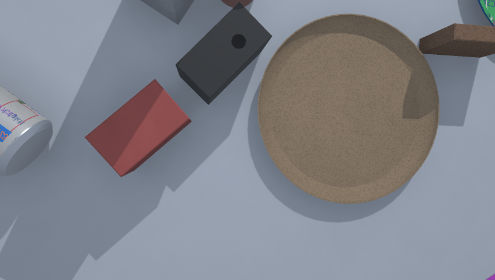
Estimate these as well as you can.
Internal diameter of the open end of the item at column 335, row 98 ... 16.7 centimetres
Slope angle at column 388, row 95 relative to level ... 0 deg
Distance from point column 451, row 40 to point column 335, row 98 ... 10.3 centimetres
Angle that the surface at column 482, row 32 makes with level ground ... 0 deg
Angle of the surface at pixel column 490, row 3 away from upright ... 75 deg
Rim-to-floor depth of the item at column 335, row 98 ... 1.0 centimetres
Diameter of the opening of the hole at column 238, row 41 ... 1.1 centimetres
